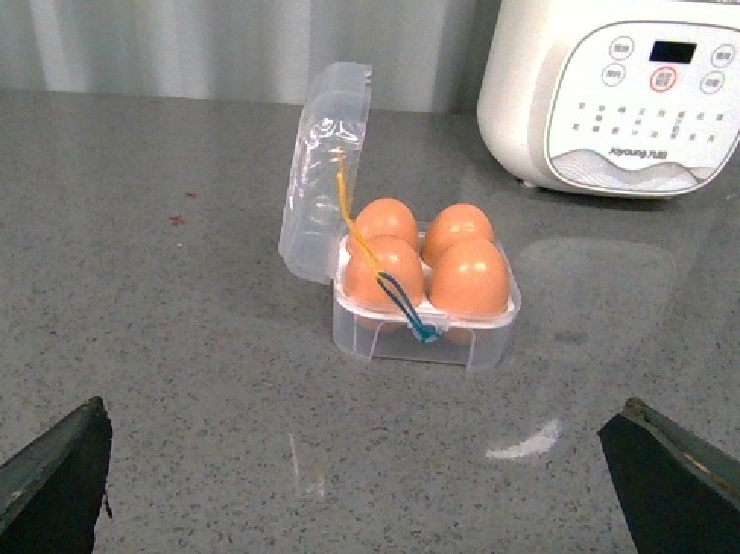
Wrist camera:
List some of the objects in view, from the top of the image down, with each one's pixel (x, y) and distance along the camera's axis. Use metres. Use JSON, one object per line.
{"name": "clear plastic egg carton", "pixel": [332, 128], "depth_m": 0.274}
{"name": "brown egg", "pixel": [388, 216], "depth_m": 0.346}
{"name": "brown egg", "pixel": [458, 222], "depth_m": 0.348}
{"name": "brown egg", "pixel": [394, 255], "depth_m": 0.314}
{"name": "brown egg", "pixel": [471, 277], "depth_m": 0.311}

